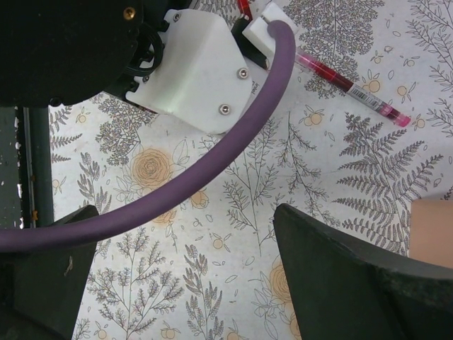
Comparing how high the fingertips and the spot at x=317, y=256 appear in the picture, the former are higher.
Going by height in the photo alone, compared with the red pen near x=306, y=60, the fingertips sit lower.
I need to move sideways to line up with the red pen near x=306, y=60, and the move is 0.112 m to the right.
